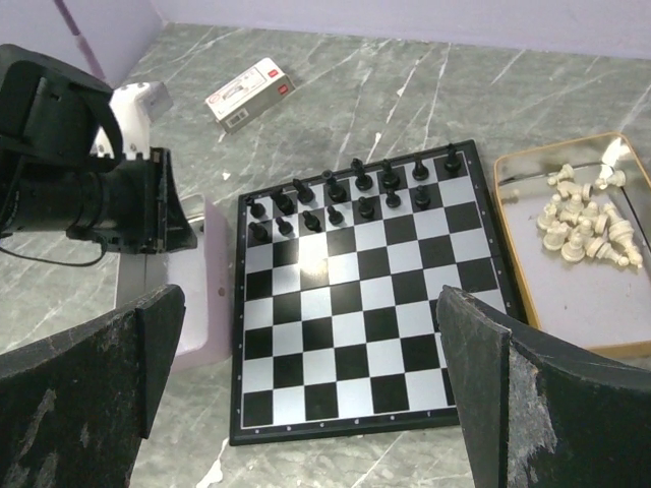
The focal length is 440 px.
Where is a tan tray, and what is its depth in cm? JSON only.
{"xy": [628, 312], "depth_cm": 37.1}
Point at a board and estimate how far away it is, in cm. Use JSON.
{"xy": [341, 368], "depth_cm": 41.0}
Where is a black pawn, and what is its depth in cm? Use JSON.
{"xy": [364, 180], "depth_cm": 48.8}
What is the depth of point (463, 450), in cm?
36.4
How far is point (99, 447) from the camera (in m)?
0.096
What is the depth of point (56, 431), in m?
0.081
